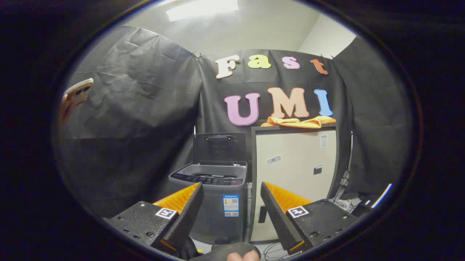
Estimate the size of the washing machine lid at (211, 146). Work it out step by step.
Real size ~ 33.9 cm
Edge pixels: (193, 147), (245, 146)
Size in pixels = sqrt((245 - 193)**2 + (147 - 146)**2) = 52 px
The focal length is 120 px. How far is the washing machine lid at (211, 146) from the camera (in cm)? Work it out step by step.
Distance from the camera = focal length * real size / size in pixels = 120 * 33.9 / 52 = 78.2 cm
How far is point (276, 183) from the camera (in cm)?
39.2
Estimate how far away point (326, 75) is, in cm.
83.4
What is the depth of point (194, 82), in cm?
91.4
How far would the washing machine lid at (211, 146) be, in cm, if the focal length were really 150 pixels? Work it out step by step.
Distance from the camera = focal length * real size / size in pixels = 150 * 33.9 / 52 = 97.8 cm
